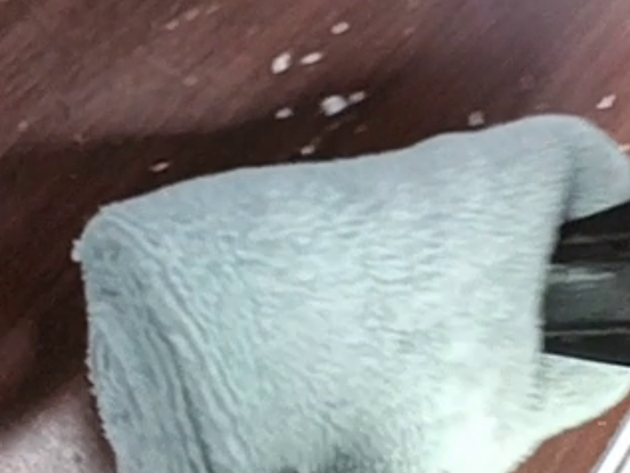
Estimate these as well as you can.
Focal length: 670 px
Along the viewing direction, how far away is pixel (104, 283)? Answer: About 97 mm
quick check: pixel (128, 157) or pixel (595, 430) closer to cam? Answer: Pixel (128, 157)
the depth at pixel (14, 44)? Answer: About 102 mm
